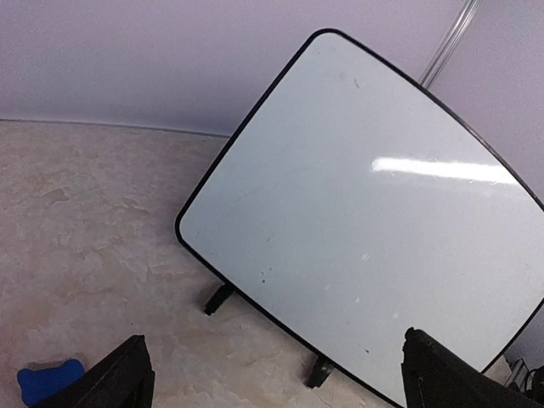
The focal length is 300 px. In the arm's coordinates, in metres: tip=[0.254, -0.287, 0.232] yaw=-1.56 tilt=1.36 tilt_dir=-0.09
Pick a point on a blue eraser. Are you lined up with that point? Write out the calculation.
Blue eraser: at (50, 380)
Going straight down, the gripper lands: below the picture
Offset right in the picture ≈ -0.129 m
Offset up in the picture ≈ 0.002 m
Picture right, in the arm's axes = (cos(yaw), sin(yaw)) = (cos(-1.56), sin(-1.56)) = (0.011, -1.000)
Picture up, in the arm's axes = (-sin(yaw), cos(yaw)) = (1.000, 0.011)
Move = offset right × picture right + offset up × picture up = -0.129 × (0.011, -1.000) + 0.002 × (1.000, 0.011) = (0.001, 0.129) m
New position = tip + move = (0.254, -0.287) + (0.001, 0.129) = (0.255, -0.158) m
Length of the move = √(0.001² + 0.129²) = 0.129 m
Lined up (within 0.02 m)? 0.129 ≥ 0.02, so no
